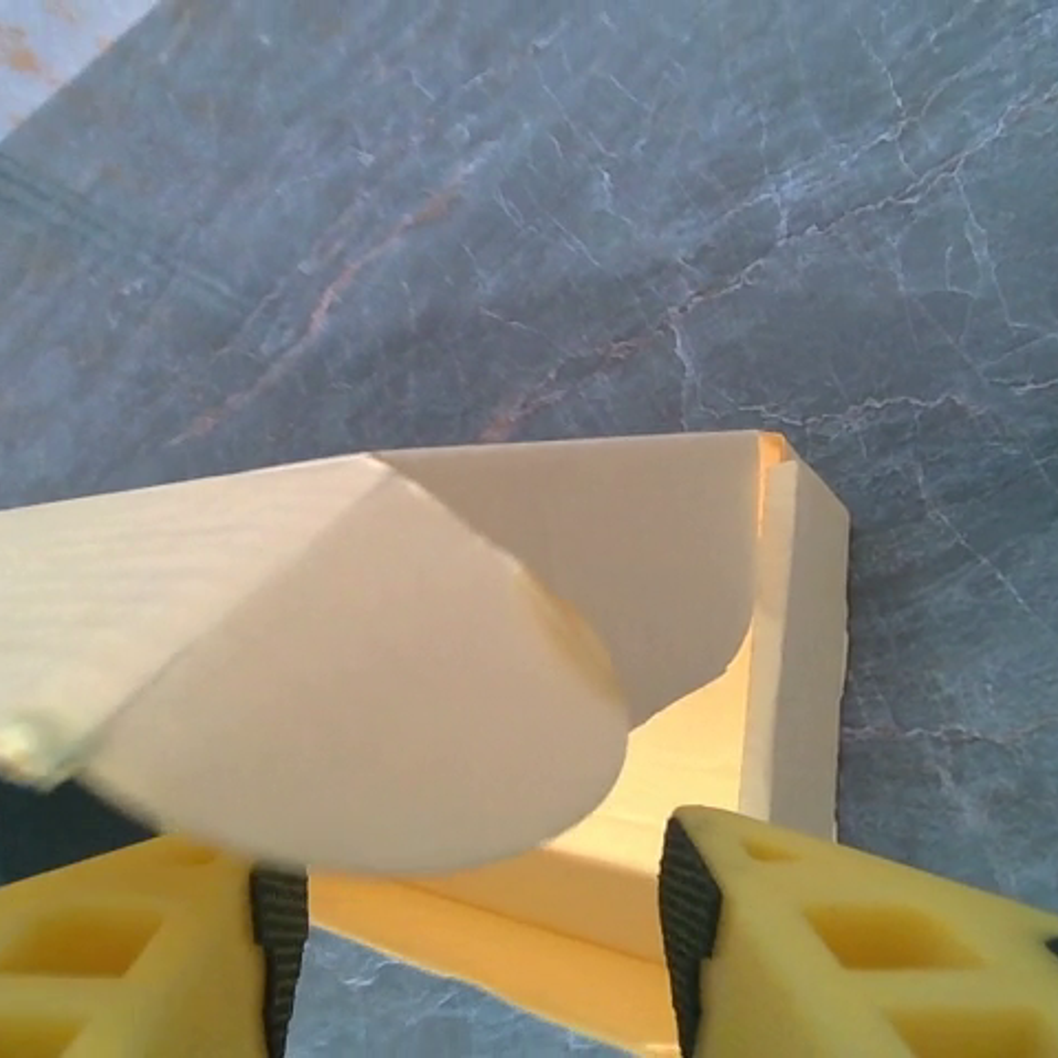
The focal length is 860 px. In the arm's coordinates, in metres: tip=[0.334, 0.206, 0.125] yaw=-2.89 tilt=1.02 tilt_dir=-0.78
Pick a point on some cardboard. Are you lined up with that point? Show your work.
Cardboard: pixel (353, 662)
Where the gripper would land if it went straight down: (832, 847)
Error right in the picture ≈ 0.014 m (measured parallel to the ground, though from here the point appears left of the landing spot)
Error up in the picture ≈ 0.014 m
Picture right, in the arm's axes = (cos(yaw), sin(yaw)) = (cos(-2.89), sin(-2.89)) = (-0.969, -0.249)
Picture up, in the arm's axes = (-sin(yaw), cos(yaw)) = (0.249, -0.969)
Move = error right · picture right + error up · picture up = 0.014 · (-0.969, -0.249) + 0.014 · (0.249, -0.969) = (-0.010, -0.017) m
Target = tip + move = (0.334, 0.206) + (-0.010, -0.017) = (0.324, 0.189) m
Length of the move = √((-0.010)² + (-0.017)²) = 0.01972 m
Lined up (within 0.02 m)? 0.01972 < 0.02, so yes
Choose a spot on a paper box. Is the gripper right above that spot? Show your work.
Paper box: pixel (549, 926)
Where the gripper would land if it went straight down: (832, 847)
Error right in the picture ≈ -0.064 m
Error up in the picture ≈ -0.017 m
Picture right, in the arm's axes = (cos(yaw), sin(yaw)) = (cos(-2.89), sin(-2.89)) = (-0.969, -0.249)
Picture up, in the arm's axes = (-sin(yaw), cos(yaw)) = (0.249, -0.969)
Move = error right · picture right + error up · picture up = -0.064 · (-0.969, -0.249) + (-0.017) · (0.249, -0.969) = (0.058, 0.032) m
Target = tip + move = (0.334, 0.206) + (0.058, 0.032) = (0.392, 0.238) m
Length of the move = √(0.058² + 0.032²) = 0.066 m
Lined up (within 0.02 m)? 0.066 ≥ 0.02, so no
